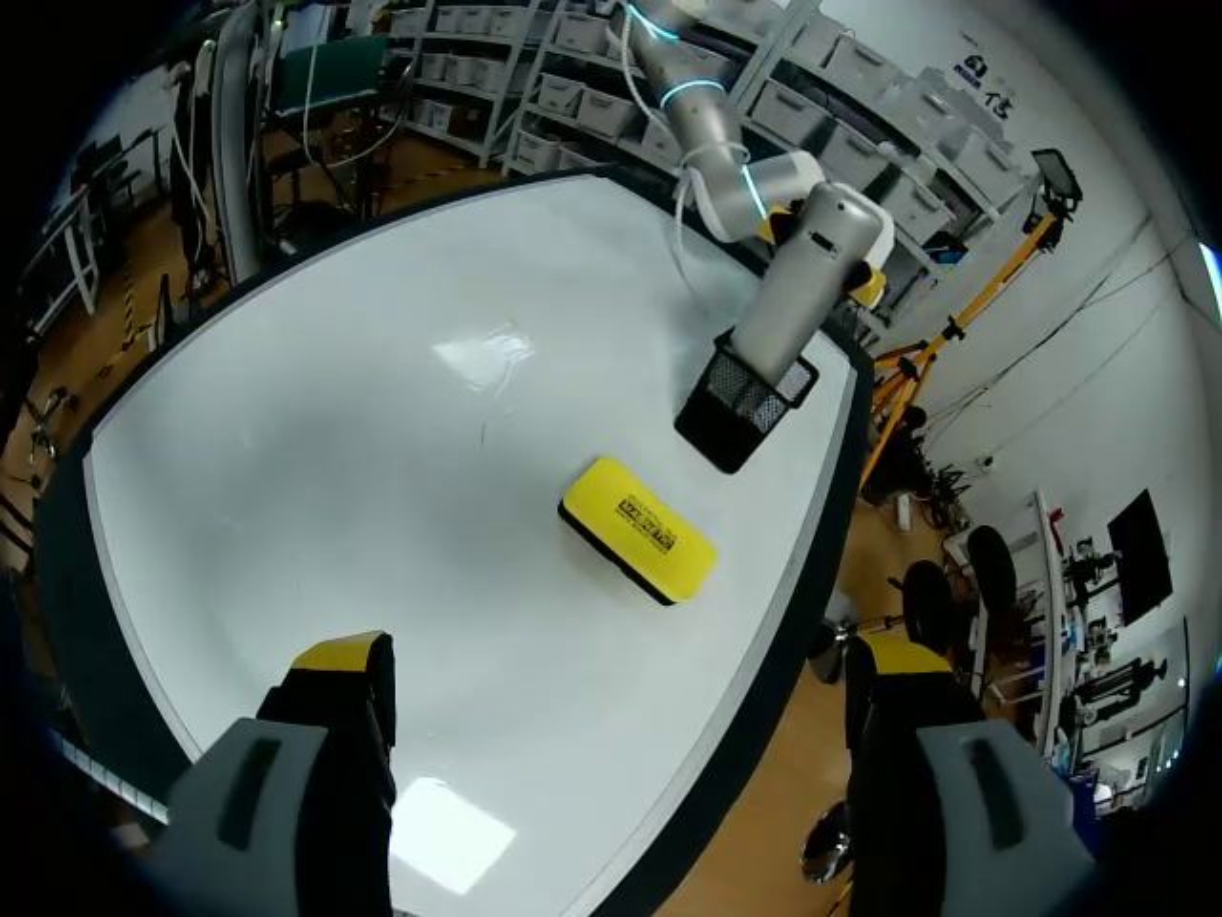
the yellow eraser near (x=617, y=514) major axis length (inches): 4.3
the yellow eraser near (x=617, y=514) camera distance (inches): 10.5
